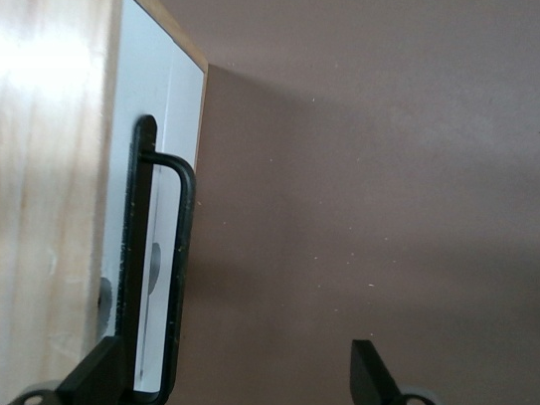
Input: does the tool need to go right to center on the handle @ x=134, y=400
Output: No.
